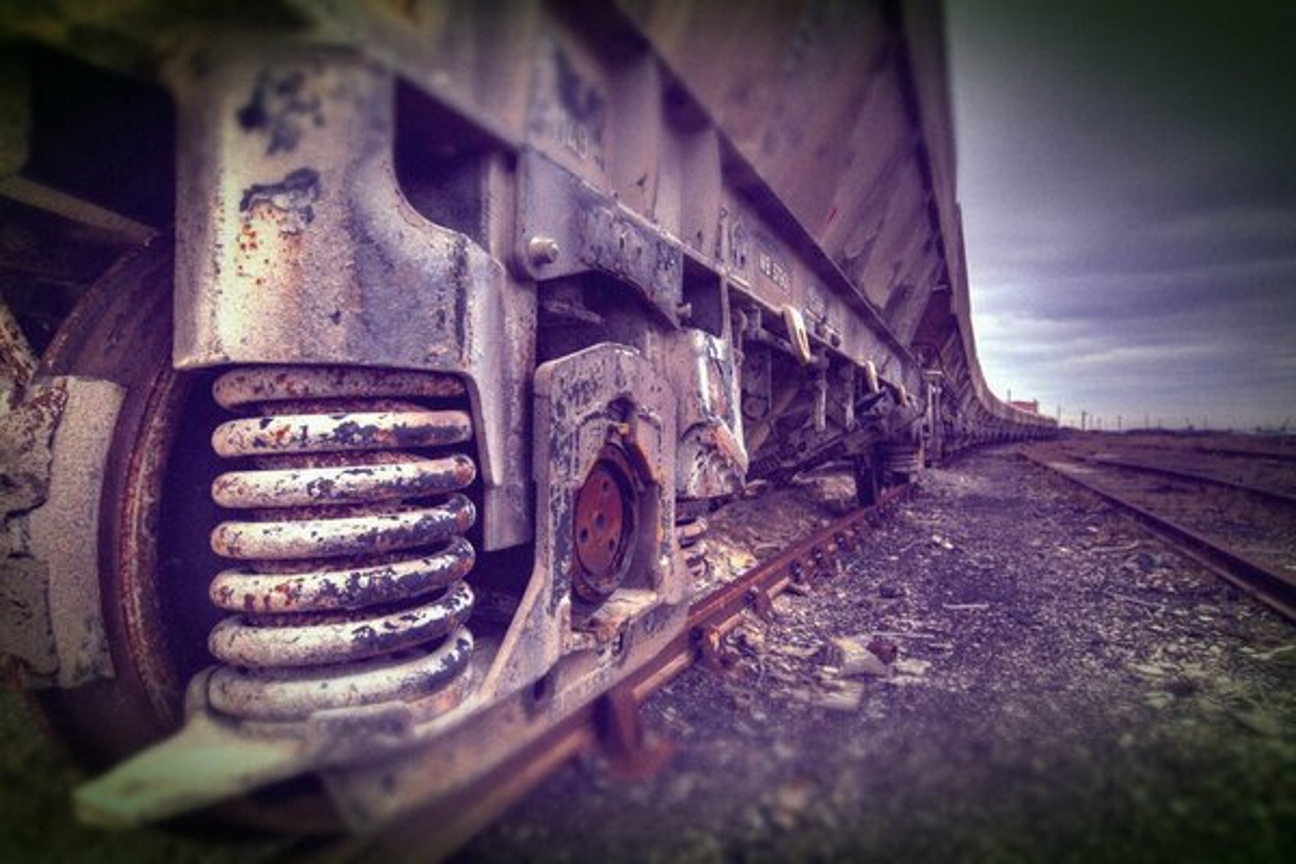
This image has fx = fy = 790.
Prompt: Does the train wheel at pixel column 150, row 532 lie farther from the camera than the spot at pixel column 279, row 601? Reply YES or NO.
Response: YES

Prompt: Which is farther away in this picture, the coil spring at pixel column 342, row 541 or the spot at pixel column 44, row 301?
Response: Looks like the spot at pixel column 44, row 301.

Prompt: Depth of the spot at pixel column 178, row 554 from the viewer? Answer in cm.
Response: The depth is 79.8 cm.

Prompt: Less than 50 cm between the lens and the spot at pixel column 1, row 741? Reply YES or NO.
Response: NO

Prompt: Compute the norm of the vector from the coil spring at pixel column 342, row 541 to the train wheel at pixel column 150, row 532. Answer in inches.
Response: Best guess: 9.5 in.

